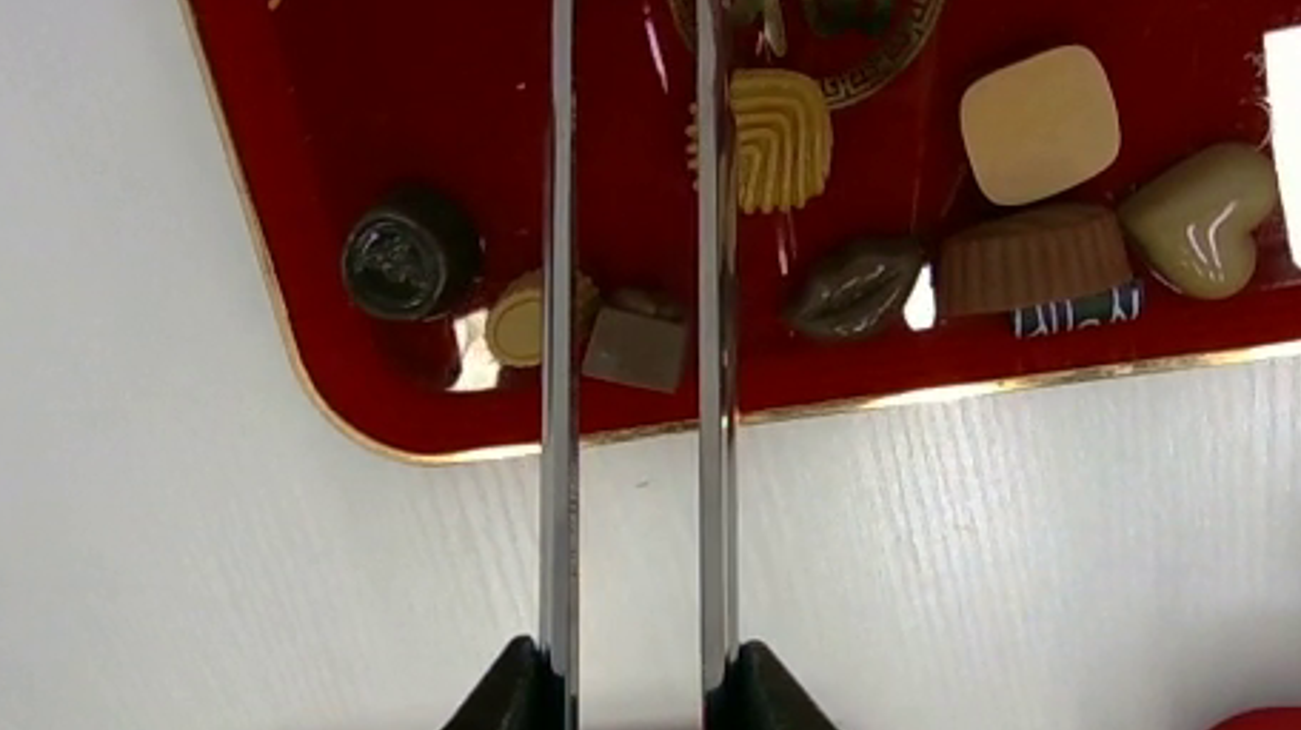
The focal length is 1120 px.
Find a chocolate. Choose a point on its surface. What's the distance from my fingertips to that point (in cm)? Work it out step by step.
Where the fingertips would meet: at (639, 668), depth ~ 14.9 cm
Chocolate: at (1039, 124), depth ~ 20.9 cm
Ahead = object depth - fingertip depth = 20.9 - 14.9 = 6.0 cm
Right of the fingertips ~ 7.4 cm
Down from the fingertips ~ -9.5 cm
Distance = sqrt(ahead**2 + right**2 + down**2) = sqrt(6.0**2 + 7.4**2 + (-9.5)**2) = 13.5 cm
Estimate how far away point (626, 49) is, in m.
0.23
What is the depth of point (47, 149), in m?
0.25
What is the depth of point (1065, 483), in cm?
24.9
